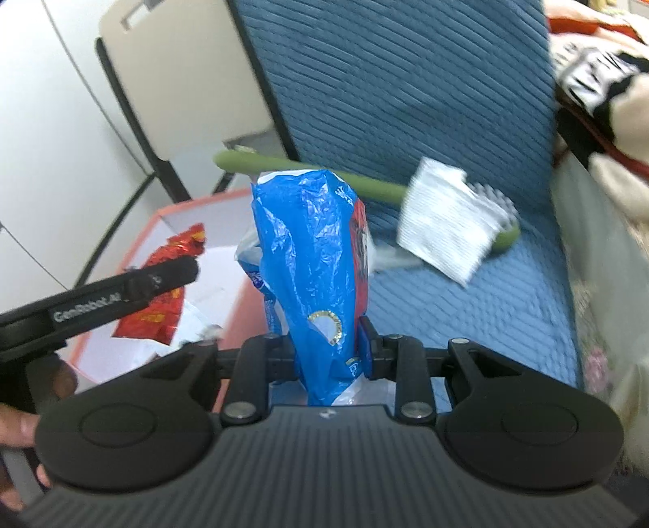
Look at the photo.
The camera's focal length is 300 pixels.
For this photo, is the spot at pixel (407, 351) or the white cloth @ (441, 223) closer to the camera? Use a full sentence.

The nearer to the camera, of the spot at pixel (407, 351) and the white cloth @ (441, 223), is the spot at pixel (407, 351).

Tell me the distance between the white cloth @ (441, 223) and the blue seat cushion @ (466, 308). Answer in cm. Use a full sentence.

Between the white cloth @ (441, 223) and the blue seat cushion @ (466, 308), the distance is 10.8 centimetres.

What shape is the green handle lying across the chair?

Long, thin and slightly curved

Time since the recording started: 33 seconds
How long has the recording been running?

33 seconds

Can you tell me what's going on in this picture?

A black gripper holds a shiny blue bag in front of a blue textured chair with a green-handled brush and a white cloth on it, while a red packet lies in a pink and white box to the left.

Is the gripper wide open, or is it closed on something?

It is closed around a blue plastic bag.

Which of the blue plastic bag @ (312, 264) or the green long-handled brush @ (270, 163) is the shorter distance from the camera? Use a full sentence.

Measured from the camera, the closer of the blue plastic bag @ (312, 264) and the green long-handled brush @ (270, 163) is the blue plastic bag.

